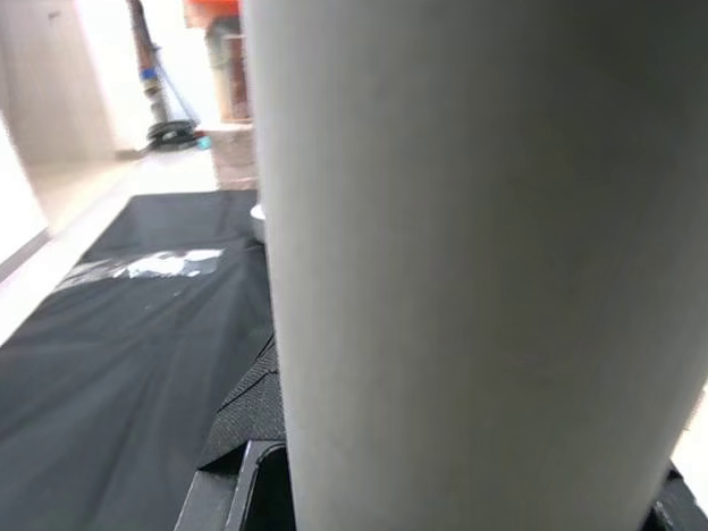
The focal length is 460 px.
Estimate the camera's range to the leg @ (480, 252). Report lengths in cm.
Approx. 4.3 cm
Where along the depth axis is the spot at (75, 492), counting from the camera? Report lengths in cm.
Approx. 27.3 cm
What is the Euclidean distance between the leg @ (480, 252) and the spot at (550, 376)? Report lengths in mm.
Approx. 16 mm
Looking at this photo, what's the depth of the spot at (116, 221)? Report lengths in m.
Approx. 0.599 m
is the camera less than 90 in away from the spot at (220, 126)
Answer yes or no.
Yes
